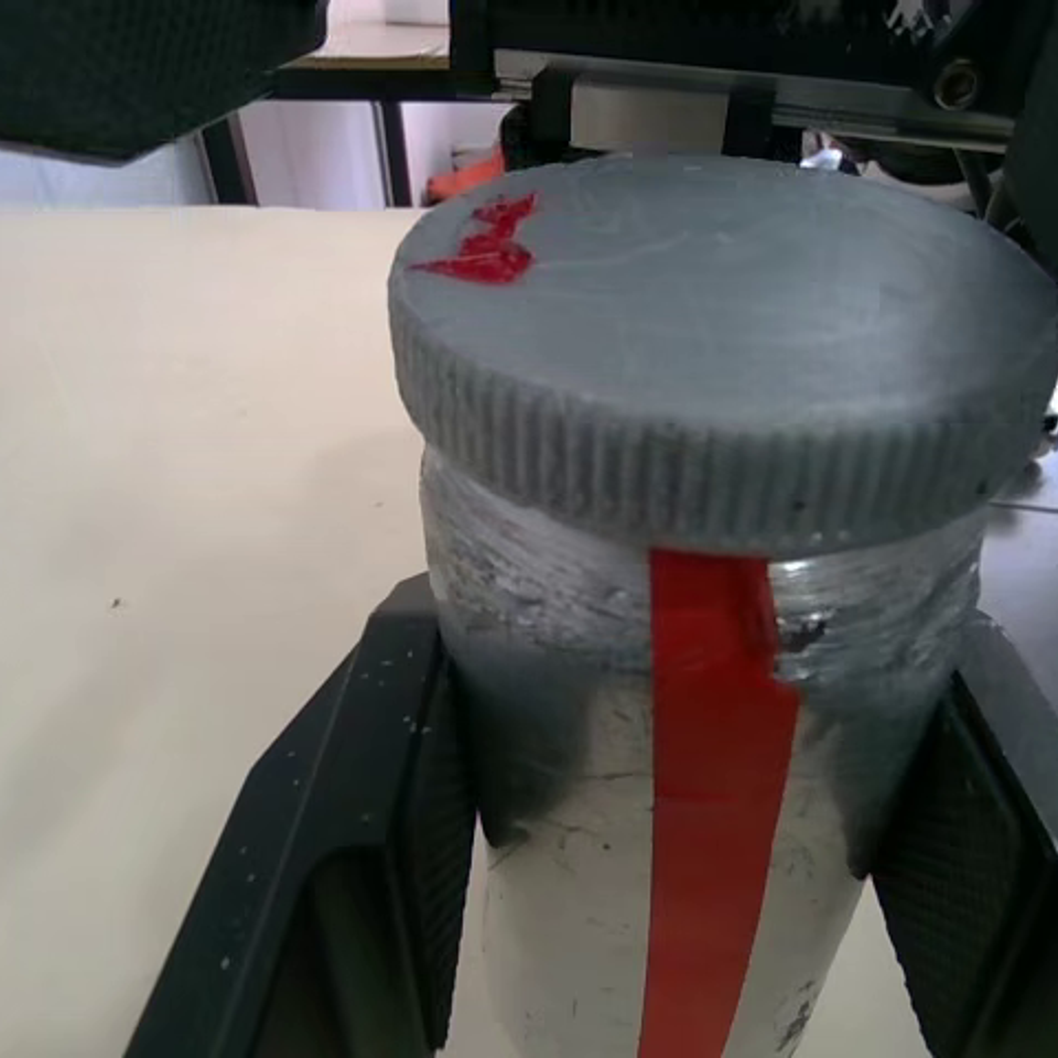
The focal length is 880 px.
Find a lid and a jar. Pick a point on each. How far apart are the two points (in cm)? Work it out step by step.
Lid: pixel (721, 342), depth ≈ 5.7 cm
Jar: pixel (708, 728), depth ≈ 6.1 cm
Gap across the image ≈ 2.6 cm
Depth gap = 6.1 - 5.7 = 0.4 cm
Distance = sqrt(gap across the image^2 + depth gap^2) = sqrt(2.6^2 + 0.4^2) = 2.6 cm
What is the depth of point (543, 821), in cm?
7.2
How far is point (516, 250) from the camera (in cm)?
6.5
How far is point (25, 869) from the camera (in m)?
0.212
